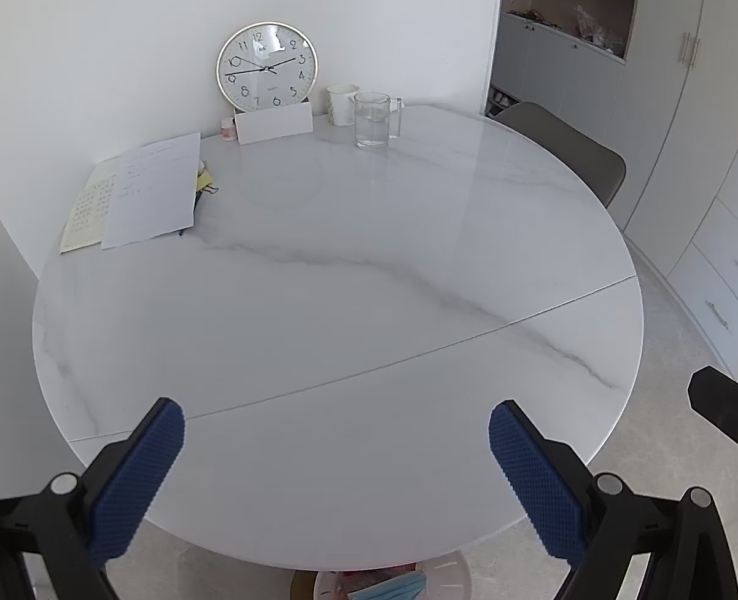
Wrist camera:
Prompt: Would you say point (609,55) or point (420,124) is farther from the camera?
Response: point (609,55)

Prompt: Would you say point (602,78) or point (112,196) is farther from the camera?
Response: point (602,78)

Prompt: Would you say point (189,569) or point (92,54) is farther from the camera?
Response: point (189,569)

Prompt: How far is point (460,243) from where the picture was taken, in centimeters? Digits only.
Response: 63.0

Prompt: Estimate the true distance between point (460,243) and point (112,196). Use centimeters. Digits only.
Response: 71.1

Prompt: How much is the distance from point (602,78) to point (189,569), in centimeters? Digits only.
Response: 293.5

